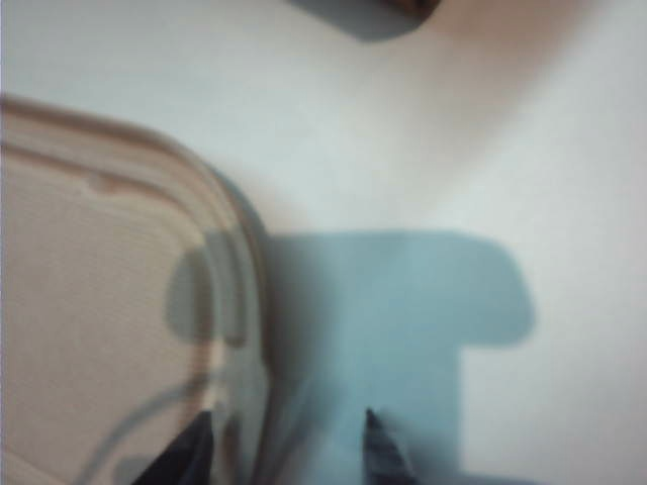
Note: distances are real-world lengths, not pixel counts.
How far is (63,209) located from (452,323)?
115 millimetres

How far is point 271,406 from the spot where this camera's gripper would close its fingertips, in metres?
0.025

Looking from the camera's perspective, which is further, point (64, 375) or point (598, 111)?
point (64, 375)

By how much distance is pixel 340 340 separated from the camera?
11.4 centimetres

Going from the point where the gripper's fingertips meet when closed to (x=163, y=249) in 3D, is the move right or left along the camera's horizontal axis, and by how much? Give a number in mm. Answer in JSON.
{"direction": "left", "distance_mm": 37}

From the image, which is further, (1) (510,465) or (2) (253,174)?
(2) (253,174)

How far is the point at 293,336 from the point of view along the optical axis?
0.386ft

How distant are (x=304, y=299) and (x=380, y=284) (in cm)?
2.0

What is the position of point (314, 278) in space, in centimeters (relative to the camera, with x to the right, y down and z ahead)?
(-0.4, 0.9, 11.7)

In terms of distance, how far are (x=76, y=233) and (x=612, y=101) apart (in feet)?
0.466

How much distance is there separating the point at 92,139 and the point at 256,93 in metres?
0.052

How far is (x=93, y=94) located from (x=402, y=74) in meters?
0.096

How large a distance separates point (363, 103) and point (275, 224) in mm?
39

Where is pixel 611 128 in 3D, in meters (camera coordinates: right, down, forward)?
(0.060, -0.025, 0.099)

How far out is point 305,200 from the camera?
11.9cm

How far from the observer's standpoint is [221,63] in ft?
0.425

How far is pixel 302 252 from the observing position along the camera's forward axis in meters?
0.119

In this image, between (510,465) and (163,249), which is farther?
(163,249)

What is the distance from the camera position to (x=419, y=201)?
111 mm

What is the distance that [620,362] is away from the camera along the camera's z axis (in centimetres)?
9.5

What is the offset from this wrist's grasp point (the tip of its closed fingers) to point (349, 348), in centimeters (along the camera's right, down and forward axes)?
(1.3, -1.2, 1.8)

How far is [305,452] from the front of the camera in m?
0.115

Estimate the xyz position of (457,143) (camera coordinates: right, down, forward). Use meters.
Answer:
(0.030, -0.024, 0.109)

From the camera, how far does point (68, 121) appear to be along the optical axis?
141mm
